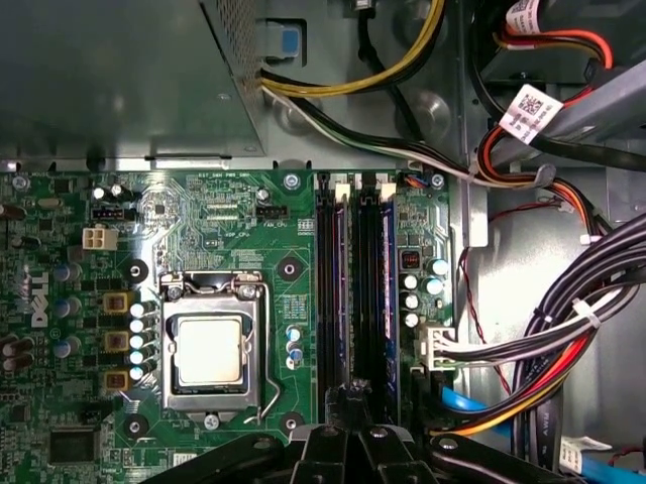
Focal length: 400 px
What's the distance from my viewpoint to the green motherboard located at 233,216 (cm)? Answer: 19.8 centimeters.
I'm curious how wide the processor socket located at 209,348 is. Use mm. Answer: 46 millimeters.
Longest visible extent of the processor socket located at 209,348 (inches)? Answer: 2.6 inches.
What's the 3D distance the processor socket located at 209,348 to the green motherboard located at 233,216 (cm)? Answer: 6.5 centimeters.
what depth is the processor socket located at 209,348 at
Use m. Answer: 0.189 meters.
